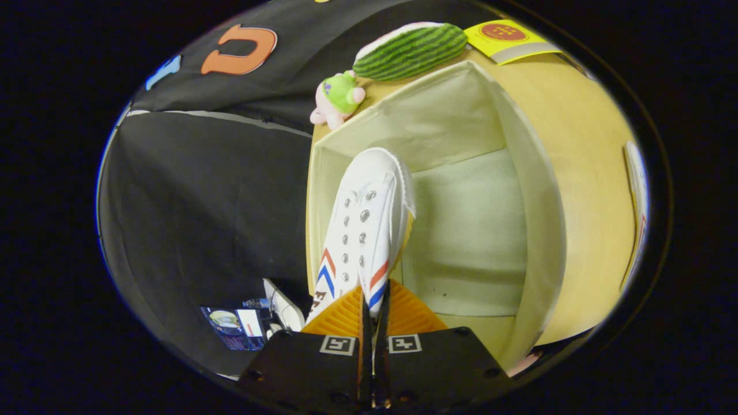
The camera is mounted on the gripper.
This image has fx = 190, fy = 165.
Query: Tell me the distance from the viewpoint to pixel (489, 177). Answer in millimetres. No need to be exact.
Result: around 219 mm
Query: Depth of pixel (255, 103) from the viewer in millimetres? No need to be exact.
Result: around 671 mm
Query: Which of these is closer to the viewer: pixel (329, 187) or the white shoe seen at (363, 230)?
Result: the white shoe seen at (363, 230)
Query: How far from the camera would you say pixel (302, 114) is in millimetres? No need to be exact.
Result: around 850 mm
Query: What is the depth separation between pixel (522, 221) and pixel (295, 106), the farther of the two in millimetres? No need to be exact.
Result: around 584 mm
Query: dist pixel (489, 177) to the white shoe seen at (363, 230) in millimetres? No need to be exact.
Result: around 201 mm
